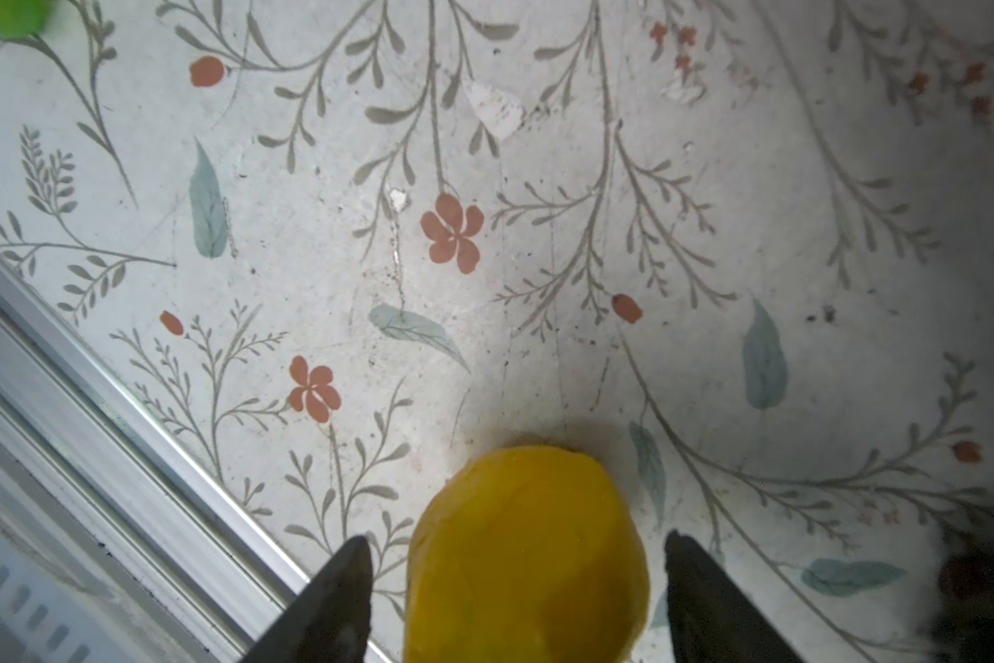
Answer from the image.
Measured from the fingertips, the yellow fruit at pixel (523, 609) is 1.2 cm away.
